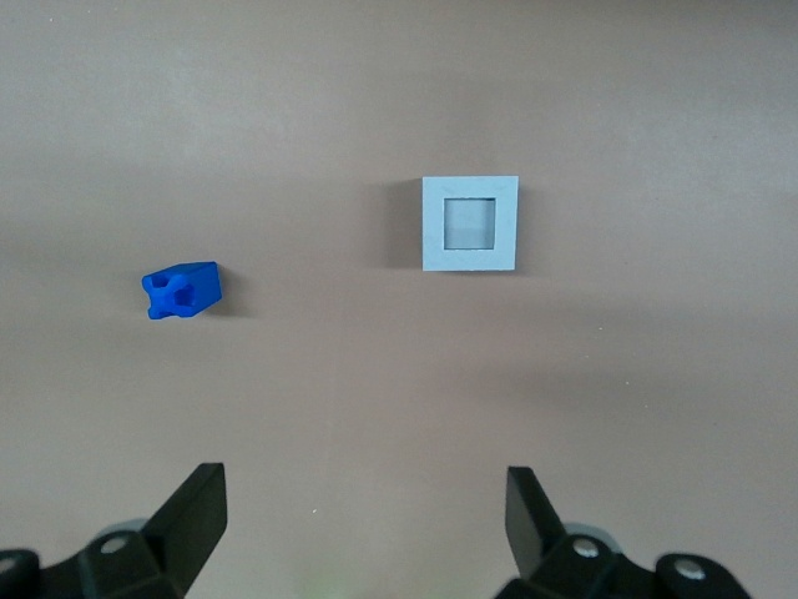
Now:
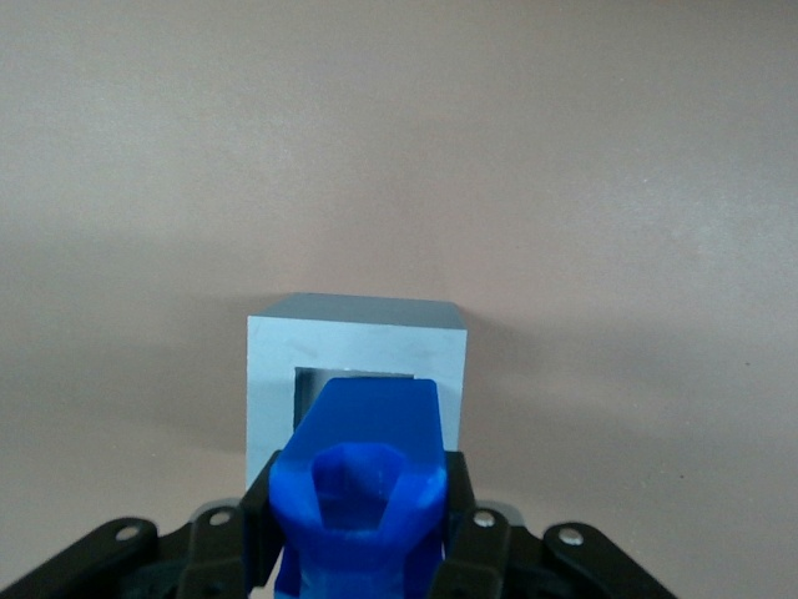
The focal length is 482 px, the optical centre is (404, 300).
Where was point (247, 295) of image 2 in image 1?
[396, 181]
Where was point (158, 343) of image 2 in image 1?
[351, 211]
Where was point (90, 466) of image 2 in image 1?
[316, 281]
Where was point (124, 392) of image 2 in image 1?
[333, 239]
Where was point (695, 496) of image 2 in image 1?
[634, 273]
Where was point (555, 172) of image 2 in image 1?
[552, 104]
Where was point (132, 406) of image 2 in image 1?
[337, 246]
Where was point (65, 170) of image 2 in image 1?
[299, 122]
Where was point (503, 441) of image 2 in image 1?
[532, 250]
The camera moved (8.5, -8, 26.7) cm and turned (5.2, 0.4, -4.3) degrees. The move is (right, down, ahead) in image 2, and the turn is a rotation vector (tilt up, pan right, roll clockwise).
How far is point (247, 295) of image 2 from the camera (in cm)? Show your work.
Same point in image 1: (396, 181)
Lens distortion: small
With the camera's turn undone = (396, 181) rotated by (-5.2, -0.4, 4.3) degrees = (400, 226)
Parallax in x = 400 − 247 = 153 px
Pixels from centre = 400 − 404 = -4 px
Depth = (focal length × move right − pixels from centre × move ahead) ÷ parallax = (482 × 8.5 − (-4) × 26.7) ÷ 153 = (4097 − (-106.8)) ÷ 153 = 4203.8 ÷ 153 = 27.5 cm
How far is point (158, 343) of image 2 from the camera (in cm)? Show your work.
Same point in image 1: (351, 211)
Lens distortion: small
With the camera's turn undone = (351, 211) rotated by (-5.2, -0.4, 4.3) degrees = (353, 252)
Parallax in x = 353 − 158 = 195 px
Pixels from centre = 353 − 404 = -51 px
Depth = (focal length × move right − pixels from centre × move ahead) ÷ parallax = (482 × 8.5 − (-51) × 26.7) ÷ 195 = (4097 − (-1361.7)) ÷ 195 = 5458.7 ÷ 195 = 28.0 cm
